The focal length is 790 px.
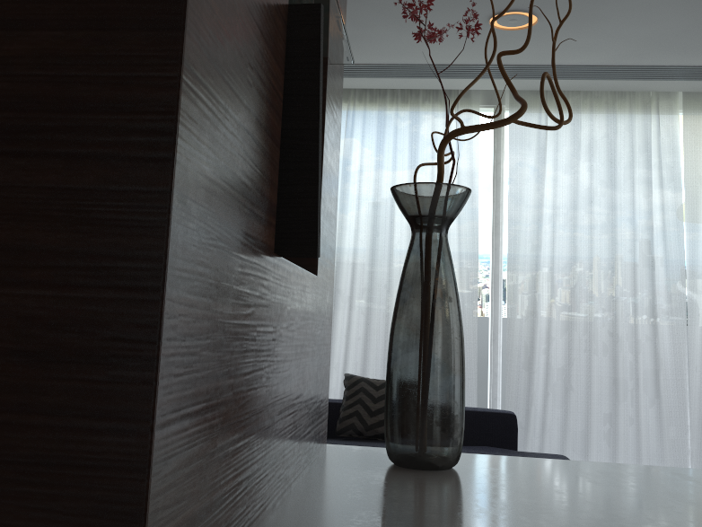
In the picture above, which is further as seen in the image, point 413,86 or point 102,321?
point 413,86

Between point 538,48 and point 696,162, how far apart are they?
1464mm

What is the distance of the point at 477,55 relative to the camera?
4.62 meters

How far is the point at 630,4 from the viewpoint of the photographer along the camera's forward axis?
383 centimetres

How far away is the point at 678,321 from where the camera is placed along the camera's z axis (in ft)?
16.7

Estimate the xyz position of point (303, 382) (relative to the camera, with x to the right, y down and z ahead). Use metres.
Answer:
(-0.05, 0.13, 0.86)

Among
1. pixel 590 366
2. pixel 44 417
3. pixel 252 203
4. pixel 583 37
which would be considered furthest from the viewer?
pixel 590 366

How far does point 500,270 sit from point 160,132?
508 centimetres

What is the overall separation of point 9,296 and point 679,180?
5.32 metres

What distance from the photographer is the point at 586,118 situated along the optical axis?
5276 mm

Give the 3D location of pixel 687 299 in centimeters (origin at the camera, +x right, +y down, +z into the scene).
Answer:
(212, 22, 510)

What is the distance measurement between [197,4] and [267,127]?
20 cm

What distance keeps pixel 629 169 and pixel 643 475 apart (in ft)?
14.9

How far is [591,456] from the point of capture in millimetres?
5067

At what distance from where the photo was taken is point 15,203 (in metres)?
0.40

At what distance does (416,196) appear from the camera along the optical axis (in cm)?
445

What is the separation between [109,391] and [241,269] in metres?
0.18

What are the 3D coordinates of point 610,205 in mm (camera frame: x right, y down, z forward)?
(1676, -380, 5155)

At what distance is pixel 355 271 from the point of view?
17.6 feet

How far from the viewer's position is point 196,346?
446 mm

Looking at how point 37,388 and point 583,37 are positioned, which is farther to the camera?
point 583,37

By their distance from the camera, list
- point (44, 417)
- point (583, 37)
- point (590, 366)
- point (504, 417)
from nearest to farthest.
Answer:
point (44, 417) < point (583, 37) < point (504, 417) < point (590, 366)
